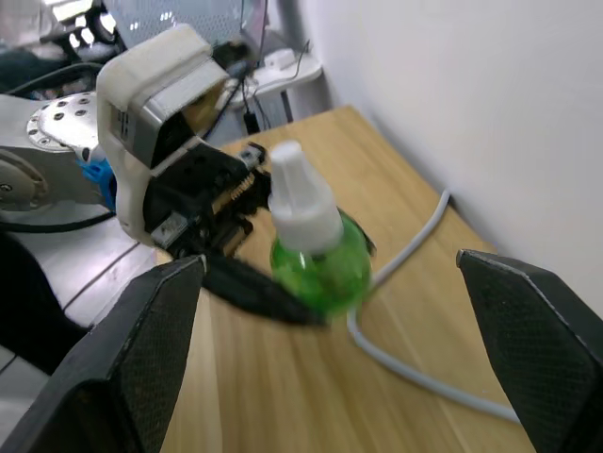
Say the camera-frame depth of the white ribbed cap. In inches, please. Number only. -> 6.0
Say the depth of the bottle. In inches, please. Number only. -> 6.5
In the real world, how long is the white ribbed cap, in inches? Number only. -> 2.0
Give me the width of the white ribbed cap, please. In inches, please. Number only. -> 1.1
